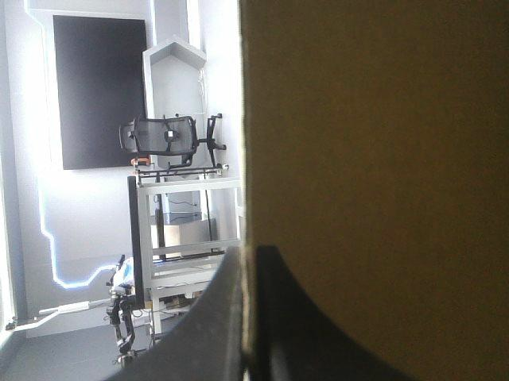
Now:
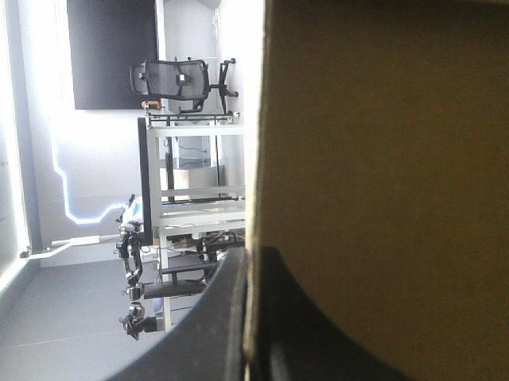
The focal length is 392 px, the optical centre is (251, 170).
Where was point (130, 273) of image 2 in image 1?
[122, 340]
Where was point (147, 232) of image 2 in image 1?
[139, 294]
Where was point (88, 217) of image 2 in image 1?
[77, 281]
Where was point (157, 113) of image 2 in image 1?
[146, 169]
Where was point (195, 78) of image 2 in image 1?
[183, 134]
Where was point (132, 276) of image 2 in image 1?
[124, 344]
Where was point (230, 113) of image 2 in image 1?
[219, 165]
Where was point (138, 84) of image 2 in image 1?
[127, 142]
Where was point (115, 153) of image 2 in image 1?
[104, 212]
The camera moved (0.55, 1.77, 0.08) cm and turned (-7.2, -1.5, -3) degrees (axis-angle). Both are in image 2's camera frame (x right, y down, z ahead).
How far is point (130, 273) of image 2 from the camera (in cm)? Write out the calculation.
Match in image 1: (122, 340)
Lens distortion: small
Without the rotation = (122, 340) rotated by (7.2, 1.5, 3) degrees = (132, 277)
Shift in y = 277 − 273 = 4 px, too small to triangulate
Estimated depth ≈ 211.7 cm
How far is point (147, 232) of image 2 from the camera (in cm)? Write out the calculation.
Match in image 1: (139, 294)
Lens distortion: small
Without the rotation = (139, 294) rotated by (7.2, 1.5, 3) degrees = (148, 235)
Shift in y = 235 − 232 = 3 px, too small to triangulate
Estimated depth ≈ 200.4 cm
